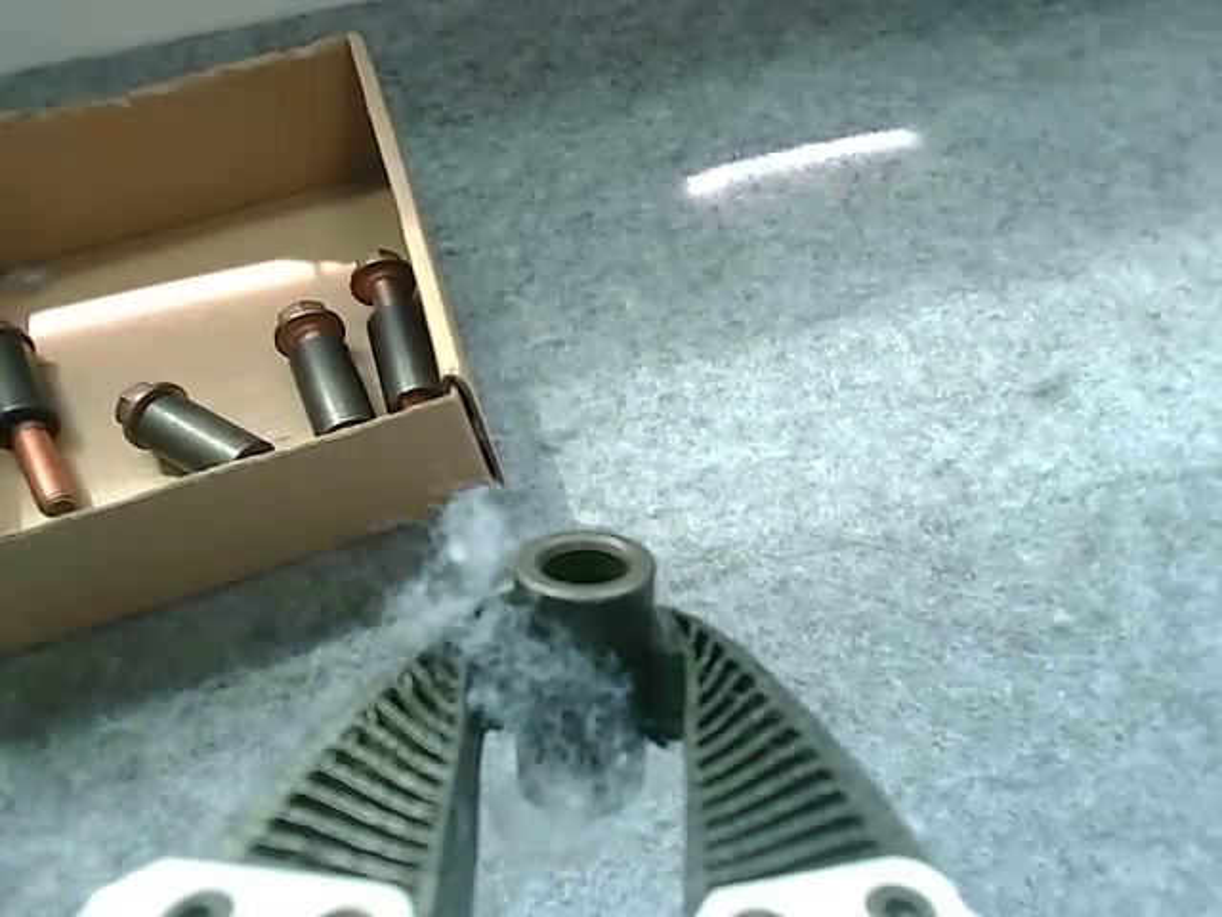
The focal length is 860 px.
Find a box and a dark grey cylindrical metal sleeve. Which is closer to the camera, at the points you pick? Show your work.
Box: pixel (188, 205), depth ≈ 30.0 cm
Dark grey cylindrical metal sleeve: pixel (333, 392), depth ≈ 24.2 cm
Compare the depths: 24.2 < 30.0
Answer: dark grey cylindrical metal sleeve
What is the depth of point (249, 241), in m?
0.300
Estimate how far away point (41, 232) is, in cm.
28.9
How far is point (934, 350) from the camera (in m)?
0.259
